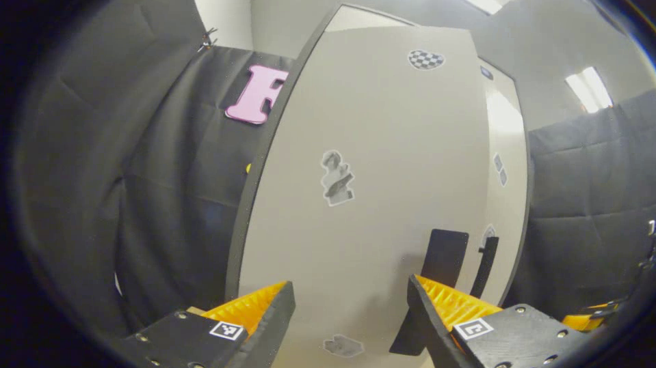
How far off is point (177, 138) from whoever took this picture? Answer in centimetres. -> 70.9
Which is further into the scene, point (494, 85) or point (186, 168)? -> point (186, 168)
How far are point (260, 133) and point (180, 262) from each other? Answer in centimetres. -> 66.9
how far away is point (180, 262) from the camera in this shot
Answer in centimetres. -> 64.6
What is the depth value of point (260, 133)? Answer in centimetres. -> 82.3
